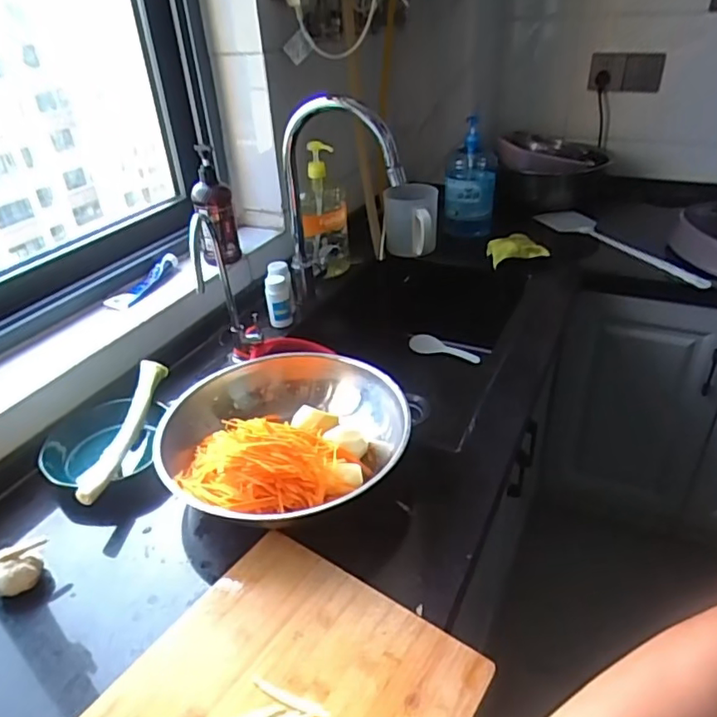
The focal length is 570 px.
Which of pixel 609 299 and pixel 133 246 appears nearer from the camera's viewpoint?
pixel 133 246

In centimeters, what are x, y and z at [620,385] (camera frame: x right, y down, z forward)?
(57.6, 5.9, 125.6)

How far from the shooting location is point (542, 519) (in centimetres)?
163.6

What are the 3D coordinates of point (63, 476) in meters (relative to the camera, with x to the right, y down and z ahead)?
(-0.368, 0.147, 0.712)

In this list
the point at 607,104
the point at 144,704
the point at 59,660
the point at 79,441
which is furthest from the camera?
the point at 607,104

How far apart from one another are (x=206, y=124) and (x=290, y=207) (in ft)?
0.759

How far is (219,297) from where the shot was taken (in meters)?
1.014

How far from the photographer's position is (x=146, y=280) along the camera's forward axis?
1.039m

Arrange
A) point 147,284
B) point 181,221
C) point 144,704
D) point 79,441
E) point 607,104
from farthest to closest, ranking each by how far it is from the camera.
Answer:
point 607,104 → point 181,221 → point 147,284 → point 79,441 → point 144,704

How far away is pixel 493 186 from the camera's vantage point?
4.472ft

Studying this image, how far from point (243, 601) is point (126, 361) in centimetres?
49.1

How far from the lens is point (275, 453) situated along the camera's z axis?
640mm

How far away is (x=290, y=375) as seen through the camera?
32.30 inches

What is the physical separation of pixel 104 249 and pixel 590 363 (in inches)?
40.66

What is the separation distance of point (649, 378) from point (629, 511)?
498mm

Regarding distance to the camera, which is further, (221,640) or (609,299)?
(609,299)

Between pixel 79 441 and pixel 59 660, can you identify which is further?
pixel 79 441

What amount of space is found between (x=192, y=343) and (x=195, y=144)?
36.2cm

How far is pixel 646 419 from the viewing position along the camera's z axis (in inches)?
49.63

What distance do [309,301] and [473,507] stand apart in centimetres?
61.7

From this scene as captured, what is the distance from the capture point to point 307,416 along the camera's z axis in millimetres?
762

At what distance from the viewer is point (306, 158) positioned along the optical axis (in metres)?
1.139

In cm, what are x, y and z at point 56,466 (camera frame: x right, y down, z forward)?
(-38.1, 13.6, 71.9)
